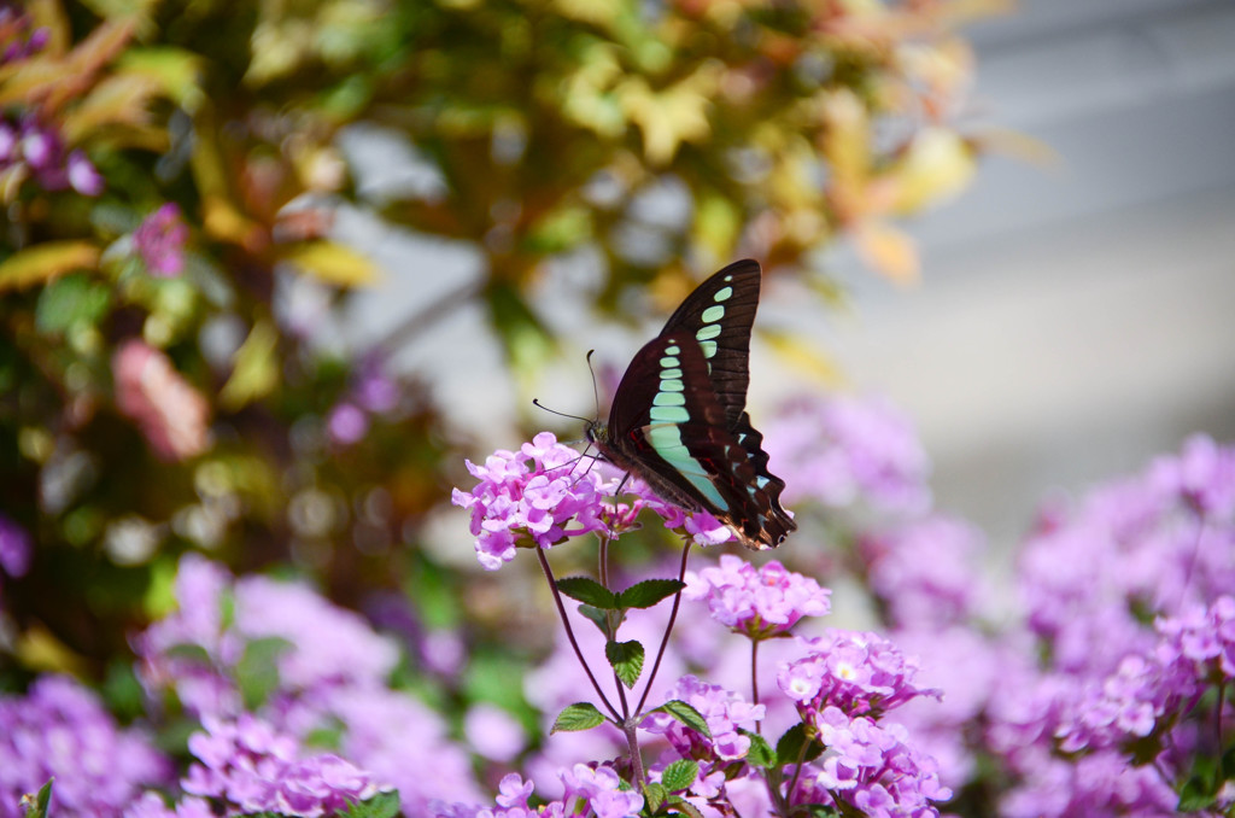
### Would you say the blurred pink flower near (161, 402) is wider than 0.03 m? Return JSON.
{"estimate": false}

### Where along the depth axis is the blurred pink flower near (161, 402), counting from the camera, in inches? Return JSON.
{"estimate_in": 13}

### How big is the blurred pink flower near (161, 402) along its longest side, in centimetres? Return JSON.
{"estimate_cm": 3}

